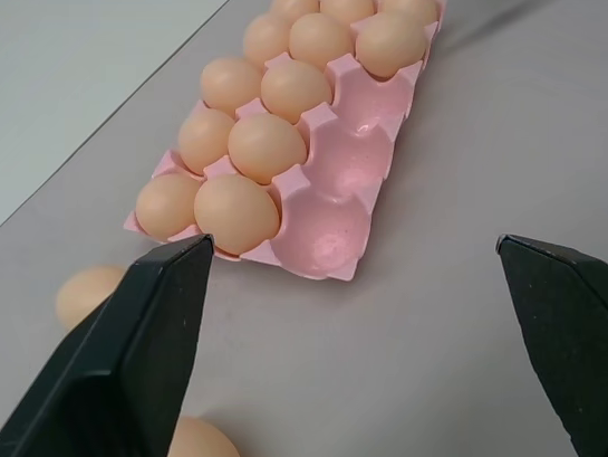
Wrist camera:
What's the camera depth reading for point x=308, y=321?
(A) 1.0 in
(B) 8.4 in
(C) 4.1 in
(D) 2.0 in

B

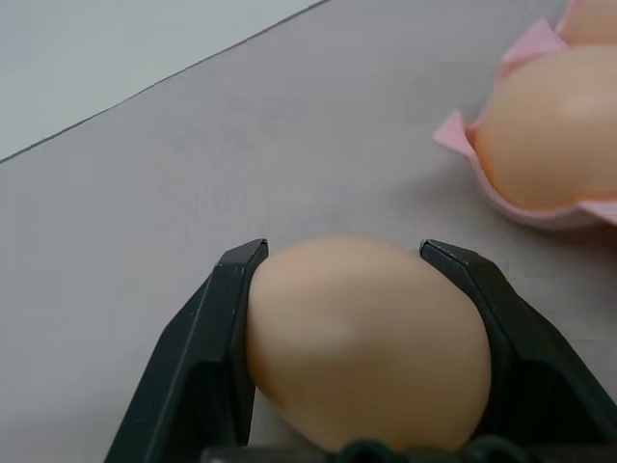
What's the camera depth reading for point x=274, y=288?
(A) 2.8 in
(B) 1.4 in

A

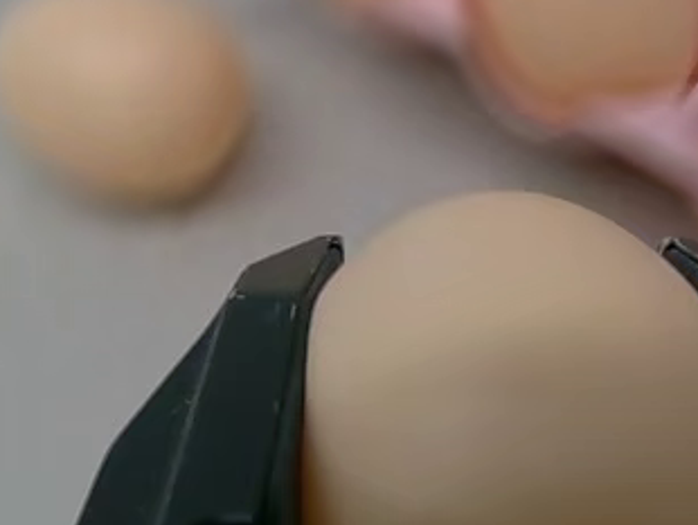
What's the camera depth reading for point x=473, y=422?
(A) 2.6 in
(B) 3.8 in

A

